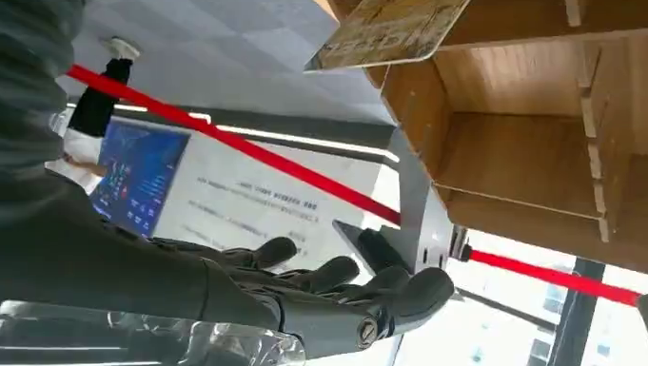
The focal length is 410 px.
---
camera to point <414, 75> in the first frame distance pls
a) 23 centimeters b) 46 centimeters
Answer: a)
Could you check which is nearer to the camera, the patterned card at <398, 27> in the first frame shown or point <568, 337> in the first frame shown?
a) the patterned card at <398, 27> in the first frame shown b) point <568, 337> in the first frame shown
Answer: a)
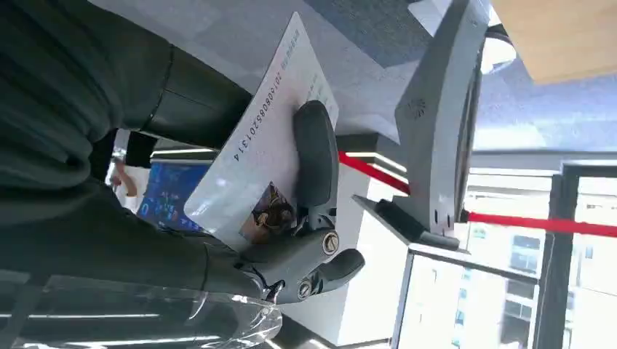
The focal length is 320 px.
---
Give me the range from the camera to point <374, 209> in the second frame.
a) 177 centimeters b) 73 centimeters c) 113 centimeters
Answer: c)
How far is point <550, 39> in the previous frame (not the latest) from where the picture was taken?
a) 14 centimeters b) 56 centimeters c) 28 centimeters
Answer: a)
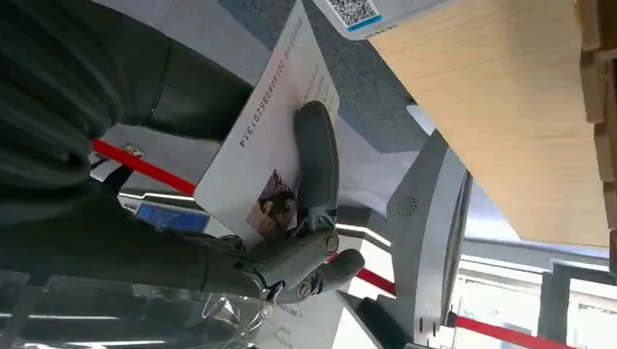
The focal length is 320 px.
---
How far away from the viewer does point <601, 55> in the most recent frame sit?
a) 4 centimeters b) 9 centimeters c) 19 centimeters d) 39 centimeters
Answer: b)
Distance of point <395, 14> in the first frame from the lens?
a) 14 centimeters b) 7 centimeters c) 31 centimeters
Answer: a)
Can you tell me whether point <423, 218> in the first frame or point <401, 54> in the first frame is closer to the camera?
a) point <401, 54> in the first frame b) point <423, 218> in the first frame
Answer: a)
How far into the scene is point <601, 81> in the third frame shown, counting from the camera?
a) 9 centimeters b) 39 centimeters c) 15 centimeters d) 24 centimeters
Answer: a)
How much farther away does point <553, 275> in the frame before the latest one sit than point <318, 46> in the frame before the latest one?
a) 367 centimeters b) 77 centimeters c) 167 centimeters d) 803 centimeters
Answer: b)
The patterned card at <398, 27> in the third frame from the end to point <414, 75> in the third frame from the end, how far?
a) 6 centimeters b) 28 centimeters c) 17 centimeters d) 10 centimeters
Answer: d)
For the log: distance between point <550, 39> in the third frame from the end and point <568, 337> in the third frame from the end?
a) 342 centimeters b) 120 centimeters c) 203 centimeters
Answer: a)
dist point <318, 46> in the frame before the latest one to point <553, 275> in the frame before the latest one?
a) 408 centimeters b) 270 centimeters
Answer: b)
